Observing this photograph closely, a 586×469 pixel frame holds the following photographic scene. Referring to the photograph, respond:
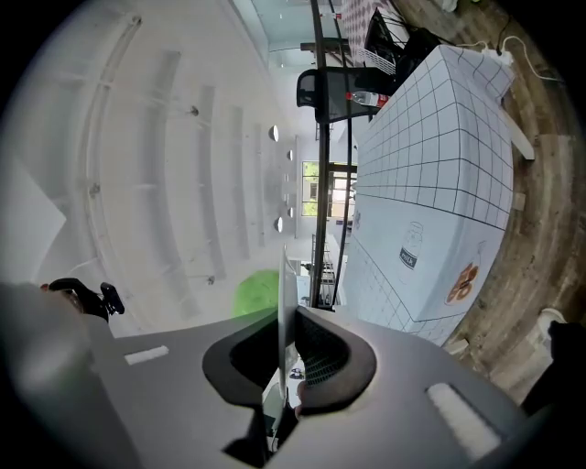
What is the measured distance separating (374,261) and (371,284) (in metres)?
0.12

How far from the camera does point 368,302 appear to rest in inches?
24.41

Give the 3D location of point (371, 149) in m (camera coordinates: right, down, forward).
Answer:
(0.427, -0.487, 0.637)

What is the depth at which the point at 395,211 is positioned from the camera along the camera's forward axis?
0.46 metres

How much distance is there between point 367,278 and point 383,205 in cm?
38.1

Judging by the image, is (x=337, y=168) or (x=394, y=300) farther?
(x=337, y=168)

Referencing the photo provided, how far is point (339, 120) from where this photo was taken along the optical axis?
0.71m

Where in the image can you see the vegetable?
[256,291]

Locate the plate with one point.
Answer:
(281, 275)

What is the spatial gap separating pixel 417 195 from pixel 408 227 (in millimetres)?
105

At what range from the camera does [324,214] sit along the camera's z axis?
3.611 feet

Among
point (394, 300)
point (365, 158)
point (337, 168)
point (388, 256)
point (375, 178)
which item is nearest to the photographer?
point (394, 300)

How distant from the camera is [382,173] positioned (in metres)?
0.54

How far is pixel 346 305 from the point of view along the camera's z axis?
972 mm

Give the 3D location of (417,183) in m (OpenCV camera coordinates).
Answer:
(0.368, -0.160, 0.316)

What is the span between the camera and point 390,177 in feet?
1.56

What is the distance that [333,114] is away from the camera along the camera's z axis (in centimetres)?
70.1

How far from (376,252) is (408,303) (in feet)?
1.00

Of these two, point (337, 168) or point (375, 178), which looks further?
point (337, 168)
